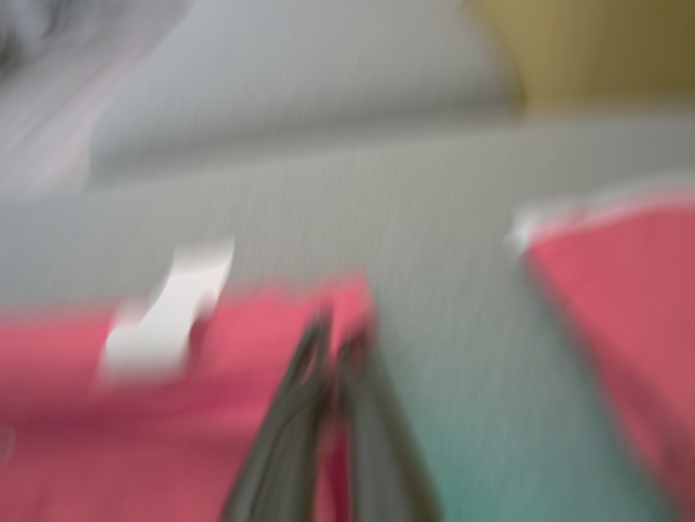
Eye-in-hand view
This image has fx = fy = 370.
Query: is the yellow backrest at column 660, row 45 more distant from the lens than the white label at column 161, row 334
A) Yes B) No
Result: A
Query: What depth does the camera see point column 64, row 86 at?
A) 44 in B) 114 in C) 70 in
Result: C
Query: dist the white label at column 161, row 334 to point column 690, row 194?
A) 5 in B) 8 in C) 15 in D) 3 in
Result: B
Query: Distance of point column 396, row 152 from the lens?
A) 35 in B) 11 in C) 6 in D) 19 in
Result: B
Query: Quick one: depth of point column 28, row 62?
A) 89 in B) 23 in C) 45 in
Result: A
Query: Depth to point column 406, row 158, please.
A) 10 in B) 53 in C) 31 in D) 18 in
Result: A
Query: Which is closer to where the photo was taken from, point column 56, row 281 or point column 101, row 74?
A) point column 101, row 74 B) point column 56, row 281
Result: B
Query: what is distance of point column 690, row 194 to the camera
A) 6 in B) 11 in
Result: A
